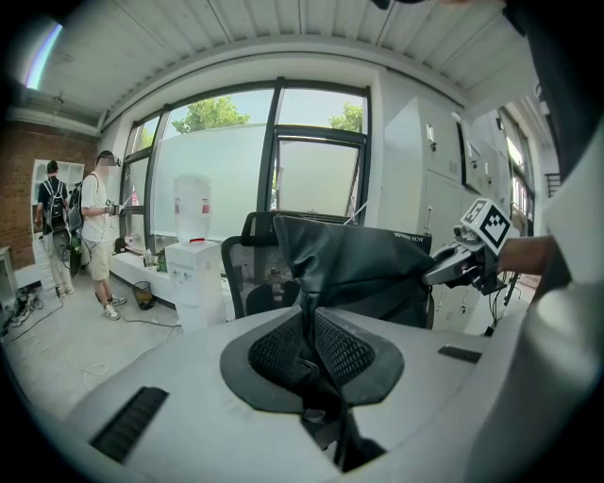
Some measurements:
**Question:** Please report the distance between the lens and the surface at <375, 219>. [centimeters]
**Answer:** Approximately 100.7 centimetres.

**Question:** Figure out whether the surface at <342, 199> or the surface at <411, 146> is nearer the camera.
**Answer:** The surface at <411, 146>.

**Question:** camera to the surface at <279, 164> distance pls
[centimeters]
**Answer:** Approximately 131.2 centimetres.

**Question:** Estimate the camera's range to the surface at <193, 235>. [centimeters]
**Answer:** Approximately 81.3 centimetres.

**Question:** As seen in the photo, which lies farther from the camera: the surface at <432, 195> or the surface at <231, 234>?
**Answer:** The surface at <231, 234>.

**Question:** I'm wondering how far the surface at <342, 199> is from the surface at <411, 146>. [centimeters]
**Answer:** Approximately 88.5 centimetres.

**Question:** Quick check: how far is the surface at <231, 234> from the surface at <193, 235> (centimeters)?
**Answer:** Approximately 51.5 centimetres.

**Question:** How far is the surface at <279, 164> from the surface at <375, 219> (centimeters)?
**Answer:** Approximately 102.9 centimetres.

